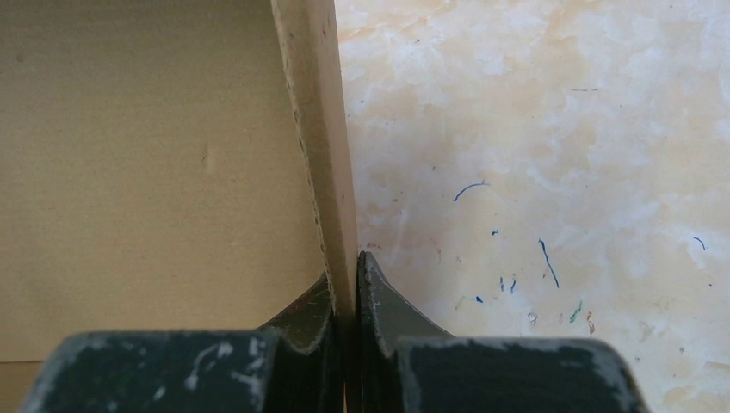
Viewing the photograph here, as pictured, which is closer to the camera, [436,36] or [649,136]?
[649,136]

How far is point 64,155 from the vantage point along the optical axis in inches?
5.18

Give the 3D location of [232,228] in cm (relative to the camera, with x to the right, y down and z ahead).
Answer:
(-5.2, 0.8, 14.6)

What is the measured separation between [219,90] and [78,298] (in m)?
0.122

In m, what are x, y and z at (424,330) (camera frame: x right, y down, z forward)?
(0.012, 0.025, 0.077)

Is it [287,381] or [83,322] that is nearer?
[287,381]

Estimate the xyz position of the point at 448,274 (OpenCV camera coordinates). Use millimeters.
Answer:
(44, 34, 194)

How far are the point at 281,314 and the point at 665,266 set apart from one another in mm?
181

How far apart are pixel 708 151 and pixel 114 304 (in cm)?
29.1

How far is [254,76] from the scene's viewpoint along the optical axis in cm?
11.6

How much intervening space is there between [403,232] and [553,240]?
0.252 ft

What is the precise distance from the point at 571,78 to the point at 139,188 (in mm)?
224

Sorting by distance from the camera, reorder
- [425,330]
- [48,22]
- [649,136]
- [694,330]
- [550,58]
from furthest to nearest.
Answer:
[550,58] > [649,136] > [694,330] > [48,22] > [425,330]

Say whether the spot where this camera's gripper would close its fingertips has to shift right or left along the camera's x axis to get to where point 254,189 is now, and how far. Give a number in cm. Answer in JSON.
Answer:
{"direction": "left", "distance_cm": 3.7}

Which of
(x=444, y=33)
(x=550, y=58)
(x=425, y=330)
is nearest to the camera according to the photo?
(x=425, y=330)

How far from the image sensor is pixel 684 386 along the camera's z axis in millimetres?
157

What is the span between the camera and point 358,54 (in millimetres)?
251

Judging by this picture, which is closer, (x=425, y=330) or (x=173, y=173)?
(x=425, y=330)

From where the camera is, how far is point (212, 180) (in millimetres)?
135

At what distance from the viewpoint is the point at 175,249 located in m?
0.152

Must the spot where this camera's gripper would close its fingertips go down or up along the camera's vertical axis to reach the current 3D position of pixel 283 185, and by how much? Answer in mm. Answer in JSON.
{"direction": "up", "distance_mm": 29}

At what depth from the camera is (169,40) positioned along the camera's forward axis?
11.2cm

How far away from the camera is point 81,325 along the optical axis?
0.174m

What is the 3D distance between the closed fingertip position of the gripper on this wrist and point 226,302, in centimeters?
6.4

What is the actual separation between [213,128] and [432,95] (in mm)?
144

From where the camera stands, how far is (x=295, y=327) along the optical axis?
0.078 m

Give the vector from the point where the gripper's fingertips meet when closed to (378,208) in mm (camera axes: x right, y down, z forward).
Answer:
(11, -21, 66)
